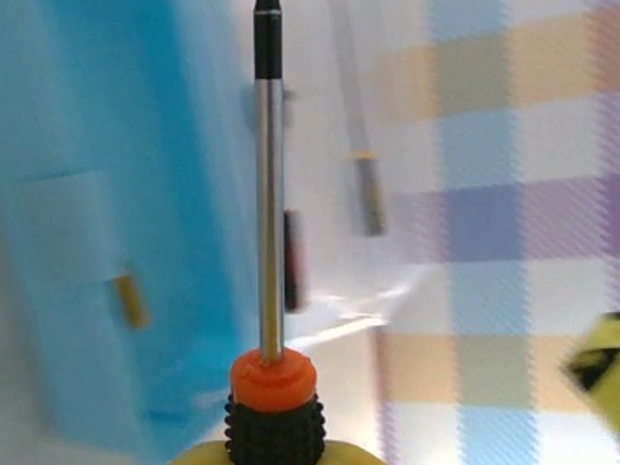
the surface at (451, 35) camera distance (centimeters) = 77.3
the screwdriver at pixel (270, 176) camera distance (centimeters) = 8.6
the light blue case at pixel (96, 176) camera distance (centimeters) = 27.8
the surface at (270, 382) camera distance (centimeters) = 8.4
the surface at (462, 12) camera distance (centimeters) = 76.6
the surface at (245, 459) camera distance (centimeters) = 8.2
